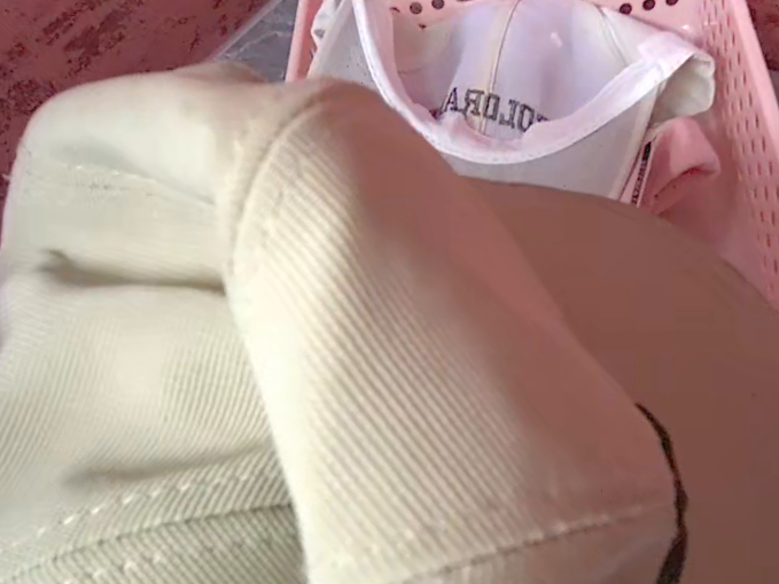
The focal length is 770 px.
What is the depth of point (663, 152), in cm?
38.9
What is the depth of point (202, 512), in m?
0.11
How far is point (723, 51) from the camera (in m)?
0.43
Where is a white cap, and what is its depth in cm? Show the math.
Position in the image: (534, 100)
Endpoints: (316, 57), (702, 112)
Apparent size = √((702 − 316)² + (112 − 57)²) = 390 px
Physical size ≈ 20.7 cm
Depth = focal length × physical size ÷ apparent size = 770 × 20.7 ÷ 390 = 40.9 cm
